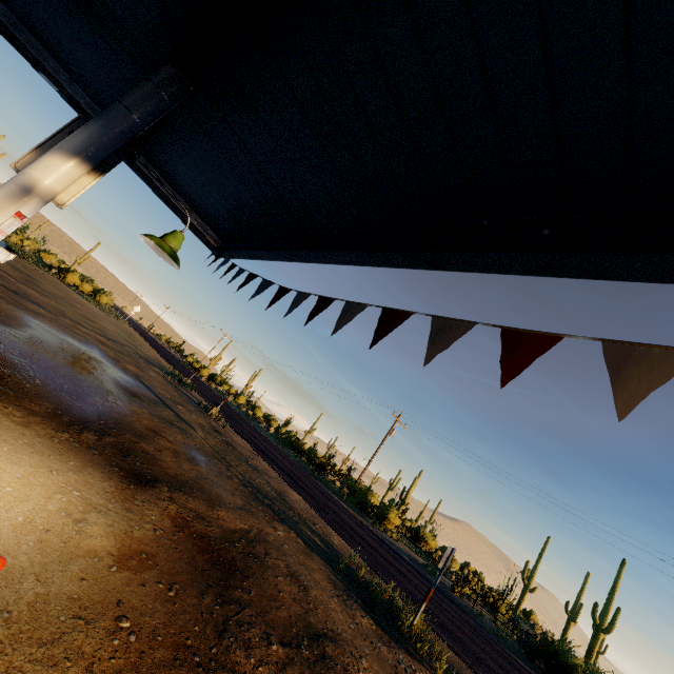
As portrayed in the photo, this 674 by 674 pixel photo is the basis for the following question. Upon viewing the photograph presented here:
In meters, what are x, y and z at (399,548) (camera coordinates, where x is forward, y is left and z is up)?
(20.03, -3.72, -12.55)

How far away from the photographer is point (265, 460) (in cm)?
1463

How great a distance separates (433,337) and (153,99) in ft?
11.5

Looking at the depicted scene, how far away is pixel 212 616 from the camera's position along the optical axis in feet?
11.2

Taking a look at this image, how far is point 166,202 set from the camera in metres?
6.75

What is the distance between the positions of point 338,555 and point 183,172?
9.29 meters

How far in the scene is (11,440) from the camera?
3939 mm

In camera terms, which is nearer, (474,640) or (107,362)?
(474,640)

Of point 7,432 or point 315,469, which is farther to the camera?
point 315,469

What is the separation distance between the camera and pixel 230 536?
5.41 metres

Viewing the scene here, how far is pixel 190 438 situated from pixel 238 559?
17.4 feet

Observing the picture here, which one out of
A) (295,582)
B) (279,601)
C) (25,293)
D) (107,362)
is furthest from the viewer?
(25,293)

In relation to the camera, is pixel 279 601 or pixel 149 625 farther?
pixel 279 601

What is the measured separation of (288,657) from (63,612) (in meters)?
2.35

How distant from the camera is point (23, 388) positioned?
214 inches

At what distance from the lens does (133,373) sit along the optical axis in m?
13.1

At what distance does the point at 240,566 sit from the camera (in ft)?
15.6

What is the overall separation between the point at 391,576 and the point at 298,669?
7.96 meters

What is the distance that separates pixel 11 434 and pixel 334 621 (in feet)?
16.5

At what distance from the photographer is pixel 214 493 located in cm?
670

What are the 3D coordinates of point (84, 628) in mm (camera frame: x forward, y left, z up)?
(2441, 1827, -2110)

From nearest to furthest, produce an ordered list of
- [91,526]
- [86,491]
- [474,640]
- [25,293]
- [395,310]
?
[395,310]
[91,526]
[86,491]
[474,640]
[25,293]

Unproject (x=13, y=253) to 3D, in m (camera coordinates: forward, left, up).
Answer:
(3.52, 3.38, 0.87)
